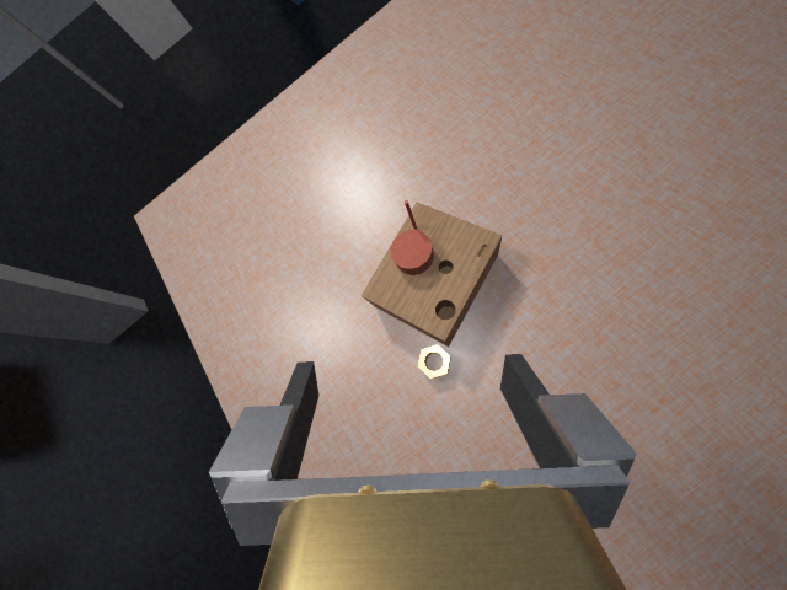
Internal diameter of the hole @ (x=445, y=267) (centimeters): 2
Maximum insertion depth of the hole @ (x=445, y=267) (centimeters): 2
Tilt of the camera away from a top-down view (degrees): 21
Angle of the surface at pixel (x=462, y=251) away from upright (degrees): 90
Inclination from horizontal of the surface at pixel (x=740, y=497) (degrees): 0
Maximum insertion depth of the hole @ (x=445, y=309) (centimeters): 3
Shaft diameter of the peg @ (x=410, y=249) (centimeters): 5
